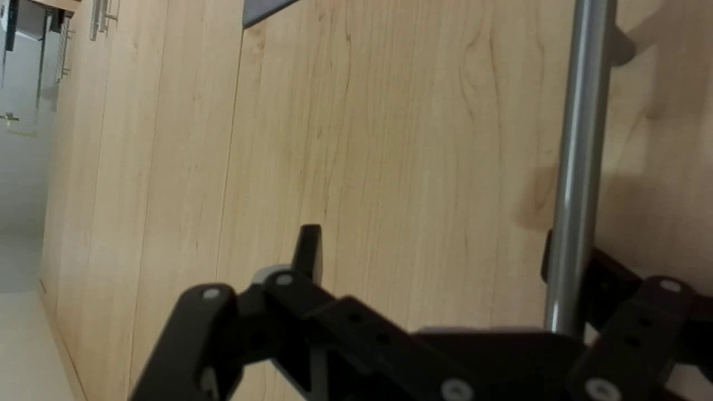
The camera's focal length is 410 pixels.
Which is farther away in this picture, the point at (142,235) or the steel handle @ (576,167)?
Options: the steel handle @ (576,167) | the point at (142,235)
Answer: the point at (142,235)
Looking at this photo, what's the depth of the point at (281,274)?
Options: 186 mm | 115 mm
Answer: 115 mm
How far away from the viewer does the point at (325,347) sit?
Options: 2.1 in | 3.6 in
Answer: 3.6 in
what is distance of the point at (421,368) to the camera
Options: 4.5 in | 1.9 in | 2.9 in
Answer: 2.9 in
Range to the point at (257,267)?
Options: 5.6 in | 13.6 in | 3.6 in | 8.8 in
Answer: 13.6 in
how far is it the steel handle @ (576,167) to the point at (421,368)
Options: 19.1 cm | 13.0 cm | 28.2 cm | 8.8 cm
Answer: 8.8 cm
